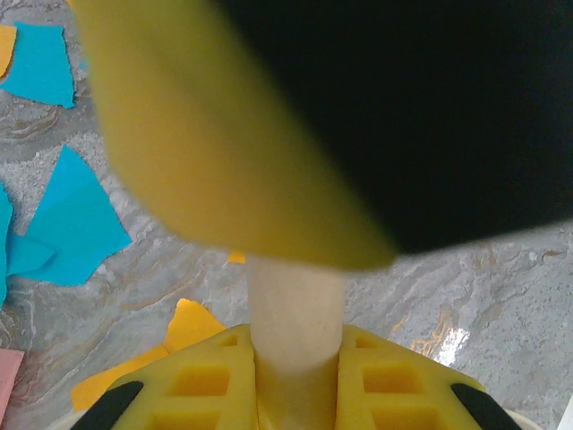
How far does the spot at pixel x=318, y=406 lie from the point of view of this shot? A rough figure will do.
~74 mm
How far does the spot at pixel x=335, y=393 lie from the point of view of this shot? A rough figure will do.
~75 mm
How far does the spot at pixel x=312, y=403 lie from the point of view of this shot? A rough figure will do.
~74 mm
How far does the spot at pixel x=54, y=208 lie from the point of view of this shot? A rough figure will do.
~219 mm
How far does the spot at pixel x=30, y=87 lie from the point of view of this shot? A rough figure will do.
~241 mm
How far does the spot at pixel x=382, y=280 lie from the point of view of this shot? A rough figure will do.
~213 mm
